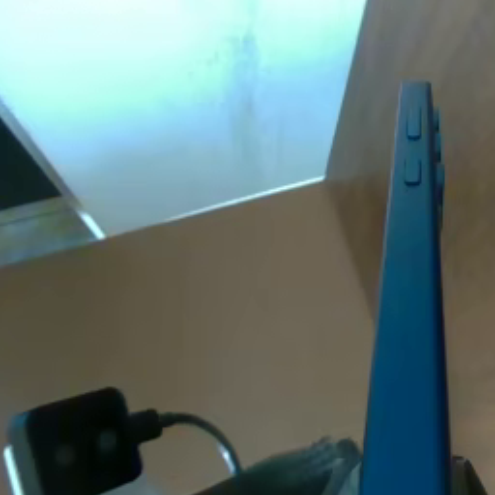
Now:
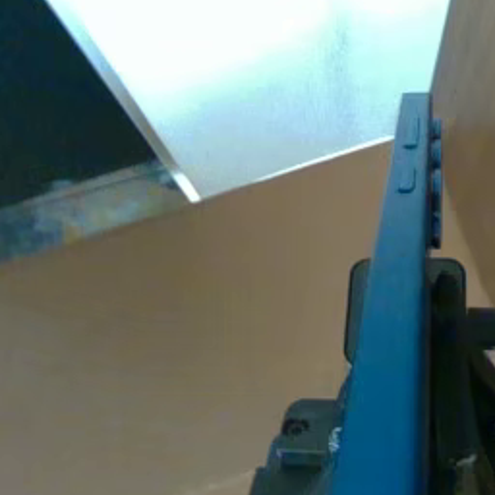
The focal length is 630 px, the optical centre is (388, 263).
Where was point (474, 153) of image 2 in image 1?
[368, 213]
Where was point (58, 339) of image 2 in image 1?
out of view
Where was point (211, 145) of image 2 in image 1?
[116, 185]
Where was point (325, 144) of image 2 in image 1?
[232, 191]
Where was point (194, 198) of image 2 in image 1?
[99, 235]
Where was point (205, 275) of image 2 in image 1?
[108, 314]
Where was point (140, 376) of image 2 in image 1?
hidden
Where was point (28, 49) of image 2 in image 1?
out of view
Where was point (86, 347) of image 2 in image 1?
out of view
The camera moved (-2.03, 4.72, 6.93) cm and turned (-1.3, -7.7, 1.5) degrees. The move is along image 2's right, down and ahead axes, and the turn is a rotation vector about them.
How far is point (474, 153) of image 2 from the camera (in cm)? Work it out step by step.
Match in image 1: (368, 213)
Lens distortion: small
Corrected for the turn = (368, 213) rotated by (1.3, 7.7, -1.5) degrees = (451, 198)
Disparity in y = 198 − 153 = 45 px
Pixels from centre = 198 − 263 = -65 px
Depth = (focal length × move down − pixels from centre × move ahead) / disparity = (630 × 4.72 − (-65) × 6.93) / 45 = (2973.6 − (-450.45)) / 45 = 3424.05 / 45 = 76.1 cm
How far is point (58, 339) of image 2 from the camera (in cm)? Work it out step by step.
Match in image 1: out of view, so can't triangulate
Depth ≈ 92.0 cm
